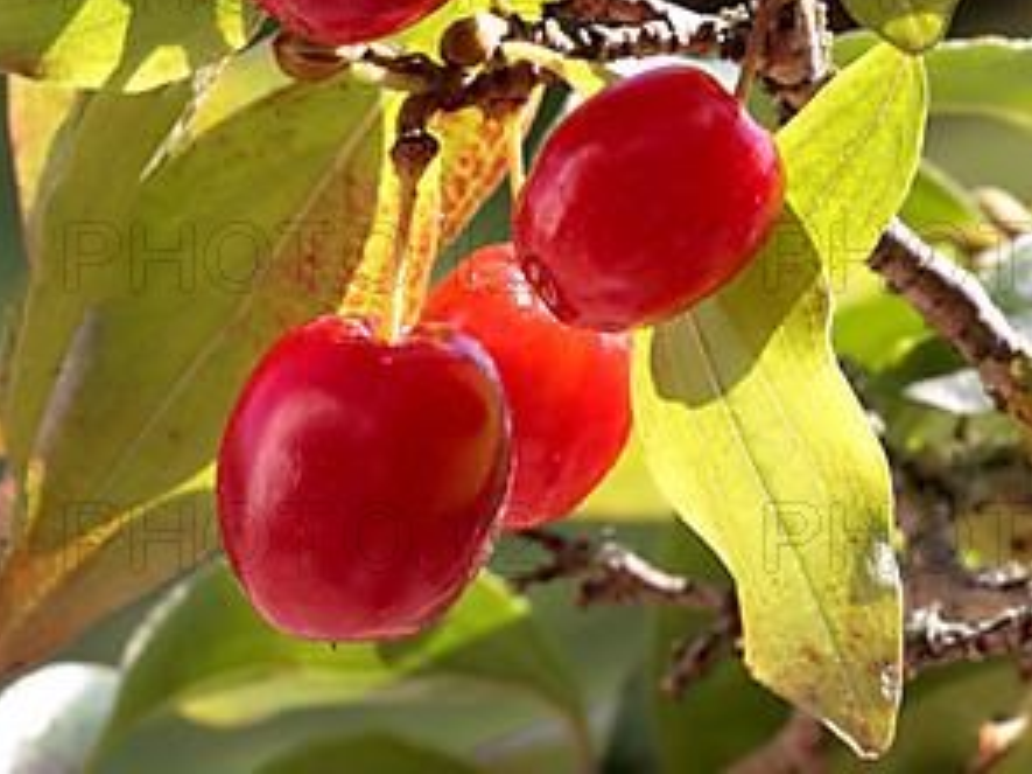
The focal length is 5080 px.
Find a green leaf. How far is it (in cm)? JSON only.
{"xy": [795, 415], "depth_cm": 26.9}
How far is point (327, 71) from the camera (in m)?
0.281
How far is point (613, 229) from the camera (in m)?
0.258
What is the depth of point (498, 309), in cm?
28.2
